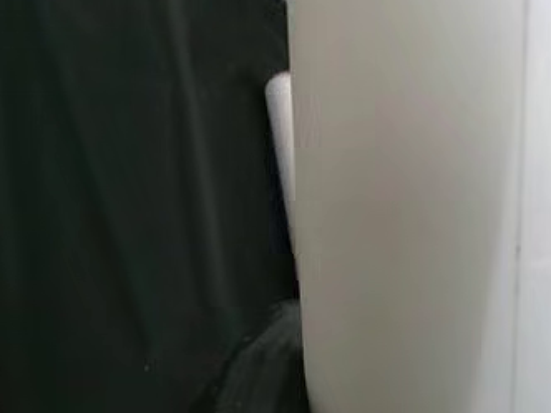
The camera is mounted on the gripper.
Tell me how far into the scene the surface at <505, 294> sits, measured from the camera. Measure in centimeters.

Its depth is about 5.6 cm.

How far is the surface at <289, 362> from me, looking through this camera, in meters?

It's 0.069 m away.

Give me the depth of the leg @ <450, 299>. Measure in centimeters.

Depth: 5.7 cm.

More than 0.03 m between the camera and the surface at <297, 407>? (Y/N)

Y

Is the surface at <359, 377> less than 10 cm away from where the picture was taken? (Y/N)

Y

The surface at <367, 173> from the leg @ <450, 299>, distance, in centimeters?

It's about 1.3 cm.

